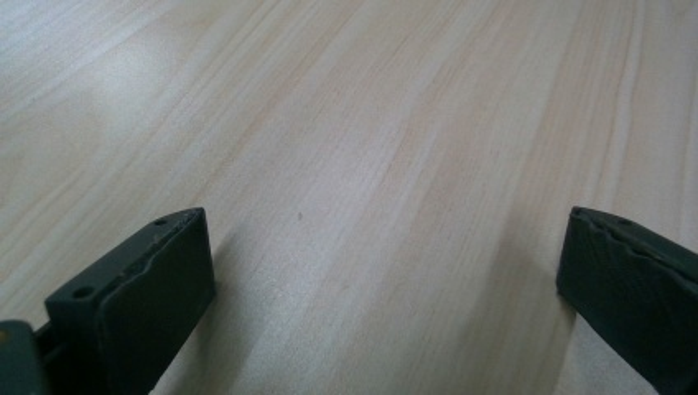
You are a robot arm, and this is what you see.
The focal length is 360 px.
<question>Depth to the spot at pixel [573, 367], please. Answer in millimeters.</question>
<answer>88mm</answer>
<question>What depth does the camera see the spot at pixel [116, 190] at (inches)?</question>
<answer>4.3in</answer>
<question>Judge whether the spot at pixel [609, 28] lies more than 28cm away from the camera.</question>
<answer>No</answer>
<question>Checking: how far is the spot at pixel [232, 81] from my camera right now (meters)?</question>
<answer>0.130m</answer>
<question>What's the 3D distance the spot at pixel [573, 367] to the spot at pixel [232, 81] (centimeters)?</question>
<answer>13.7cm</answer>
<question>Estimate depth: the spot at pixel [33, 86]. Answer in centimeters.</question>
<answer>12.8cm</answer>
